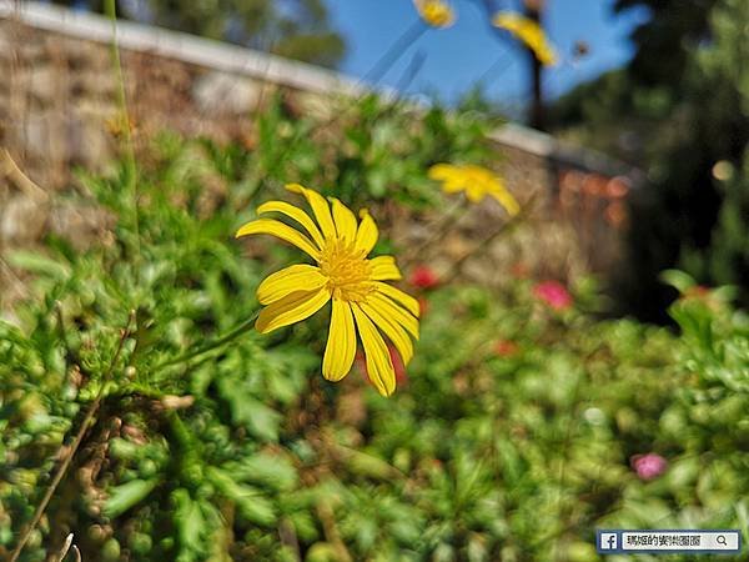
- Could you tell me how long the yellow petal seen at column 376, row 355 is in the real world?
[a] 10.3 centimeters
[b] 4.7 centimeters
[c] 22.5 centimeters
[d] 2.2 centimeters
- [d]
- Please, the length of the flower center disc seen at column 346, row 270 (cm)?
- 1.6 centimeters.
- How long would the yellow daisy flower seen at column 338, row 286 be if I held it up to a ruler?
[a] 5.2 centimeters
[b] 3.2 centimeters
- [a]
- Please tell me the depth of the flower center disc seen at column 346, row 270 as seen from the camera.
[a] 59.3 centimeters
[b] 276.7 centimeters
[c] 27.5 centimeters
[d] 128.1 centimeters
- [c]
